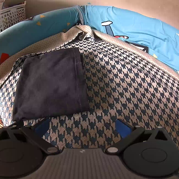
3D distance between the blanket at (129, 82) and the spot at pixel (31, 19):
0.437 m
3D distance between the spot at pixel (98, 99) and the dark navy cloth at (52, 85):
0.111 m
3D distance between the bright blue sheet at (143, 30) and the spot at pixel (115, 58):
0.196 m
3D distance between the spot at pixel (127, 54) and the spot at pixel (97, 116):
0.285 m
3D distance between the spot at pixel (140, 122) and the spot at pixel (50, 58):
0.294 m
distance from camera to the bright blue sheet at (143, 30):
0.328 m
